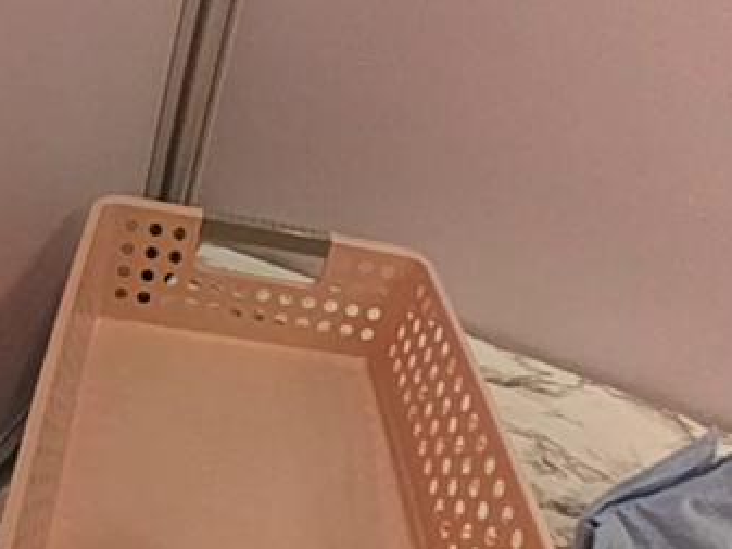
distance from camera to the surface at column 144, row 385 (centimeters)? 40.5 centimeters.
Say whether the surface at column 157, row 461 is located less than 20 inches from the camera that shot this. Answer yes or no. Yes.
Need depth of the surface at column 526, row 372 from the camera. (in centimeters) 55.9 centimeters.
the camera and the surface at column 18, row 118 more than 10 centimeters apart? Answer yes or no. Yes.
